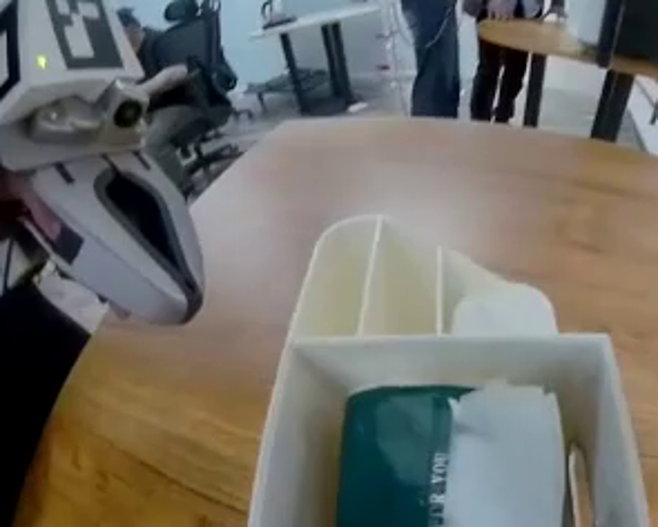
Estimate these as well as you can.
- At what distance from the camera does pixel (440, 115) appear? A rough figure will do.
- Roughly 1.47 m.
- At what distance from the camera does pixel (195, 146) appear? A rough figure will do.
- Roughly 2.22 m.
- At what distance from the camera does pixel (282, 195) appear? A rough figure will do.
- Roughly 0.44 m.
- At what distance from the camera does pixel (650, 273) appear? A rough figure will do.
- Roughly 0.21 m.
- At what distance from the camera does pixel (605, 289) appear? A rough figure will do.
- Roughly 0.21 m.
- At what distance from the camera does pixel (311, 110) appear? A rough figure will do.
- Roughly 2.79 m.
